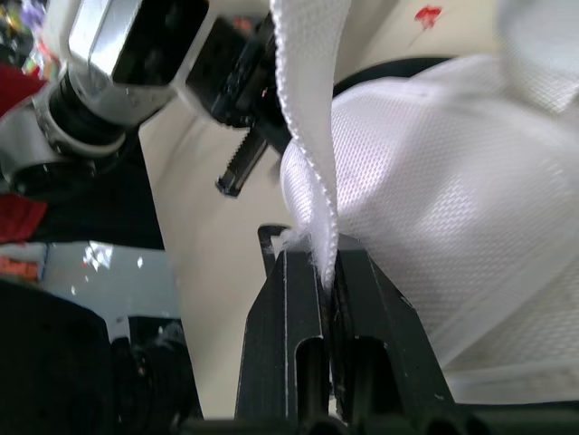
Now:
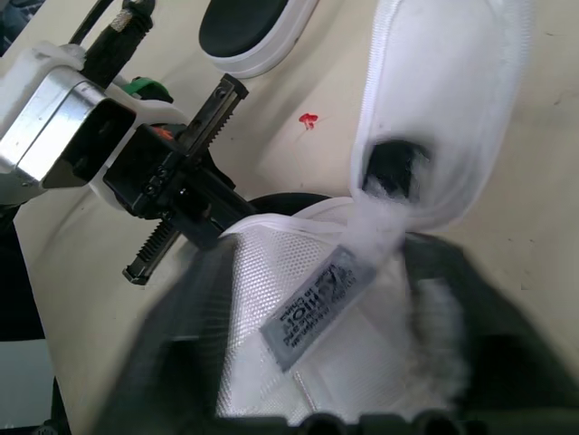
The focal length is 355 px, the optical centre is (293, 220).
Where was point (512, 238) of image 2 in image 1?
out of view
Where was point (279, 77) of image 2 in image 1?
out of view
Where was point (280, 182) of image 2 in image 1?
hidden
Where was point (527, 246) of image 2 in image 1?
out of view
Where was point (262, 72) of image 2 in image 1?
out of view
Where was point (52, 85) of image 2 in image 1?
out of view
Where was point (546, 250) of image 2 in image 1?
out of view
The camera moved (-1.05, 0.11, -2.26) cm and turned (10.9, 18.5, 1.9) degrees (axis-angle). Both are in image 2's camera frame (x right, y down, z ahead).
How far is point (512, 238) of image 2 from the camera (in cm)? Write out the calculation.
Same point in image 1: out of view, so can't triangulate
Estimated depth ≈ 13.8 cm
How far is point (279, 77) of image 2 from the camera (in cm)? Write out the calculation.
Same point in image 1: out of view, so can't triangulate
Estimated depth ≈ 23.5 cm
